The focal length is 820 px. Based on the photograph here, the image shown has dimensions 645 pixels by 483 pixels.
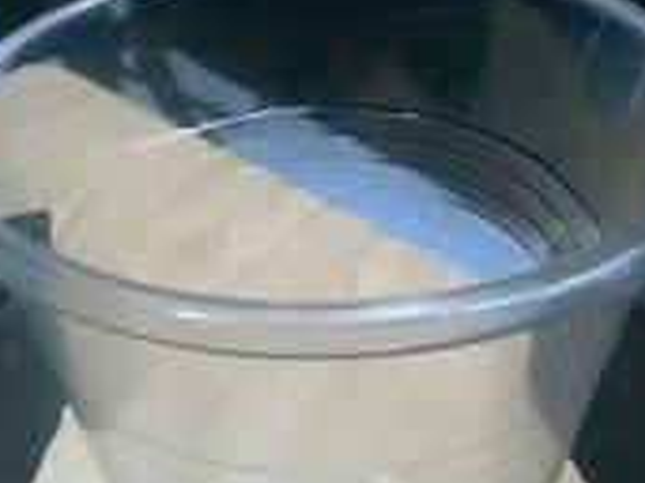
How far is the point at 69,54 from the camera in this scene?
9.8 centimetres

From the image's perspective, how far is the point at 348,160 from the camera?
0.441ft

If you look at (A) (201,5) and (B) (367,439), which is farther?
(A) (201,5)

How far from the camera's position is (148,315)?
59 mm

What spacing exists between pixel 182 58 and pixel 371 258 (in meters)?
0.046

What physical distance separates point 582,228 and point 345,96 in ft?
0.144

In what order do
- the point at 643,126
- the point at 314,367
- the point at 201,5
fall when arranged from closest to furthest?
1. the point at 314,367
2. the point at 643,126
3. the point at 201,5

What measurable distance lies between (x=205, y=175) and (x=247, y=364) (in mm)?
73

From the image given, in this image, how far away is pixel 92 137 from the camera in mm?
106

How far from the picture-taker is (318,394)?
64mm

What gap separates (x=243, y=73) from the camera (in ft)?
0.411

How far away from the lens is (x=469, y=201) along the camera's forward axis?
125 mm

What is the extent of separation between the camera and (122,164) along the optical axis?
114 millimetres

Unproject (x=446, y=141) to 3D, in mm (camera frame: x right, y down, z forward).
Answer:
(18, -15, 123)

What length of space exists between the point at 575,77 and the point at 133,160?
0.195 ft

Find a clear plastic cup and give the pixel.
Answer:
(330,345)

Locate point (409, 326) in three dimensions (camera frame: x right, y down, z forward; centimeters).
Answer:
(0.6, 0.6, 5.9)

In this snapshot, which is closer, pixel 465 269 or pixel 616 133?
pixel 616 133
